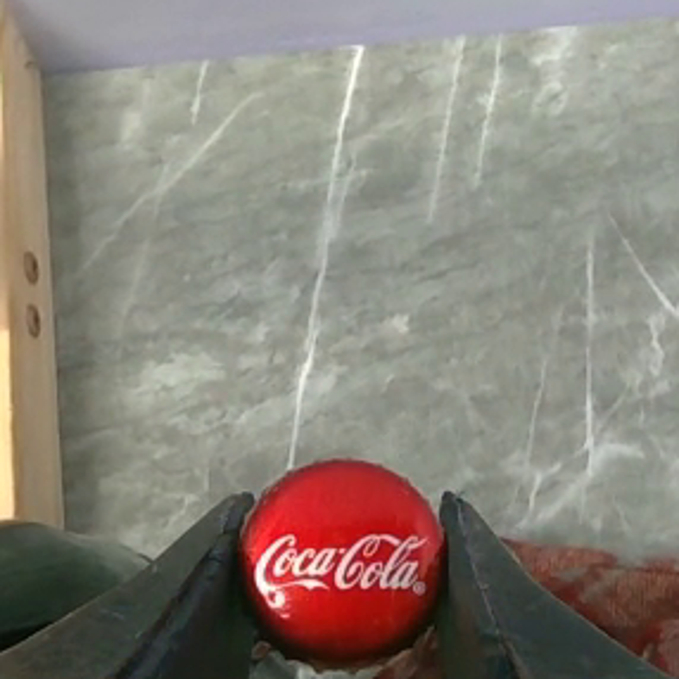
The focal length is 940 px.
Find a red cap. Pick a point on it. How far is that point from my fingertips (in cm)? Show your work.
Where the fingertips would meet: at (345, 522), depth ≈ 14.9 cm
Red cap: at (343, 547), depth ≈ 12.1 cm
Ahead = object depth - fingertip depth = 12.1 - 14.9 = -2.8 cm
Right of the fingertips ≈ 0.1 cm
Down from the fingertips ≈ 0.0 cm
Total distance = √(ahead² + right² + down²) = √((-2.8)² + 0.1² + 0.0²) = 2.8 cm
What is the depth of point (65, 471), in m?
0.37
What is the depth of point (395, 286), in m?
0.39
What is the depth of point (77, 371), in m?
0.38
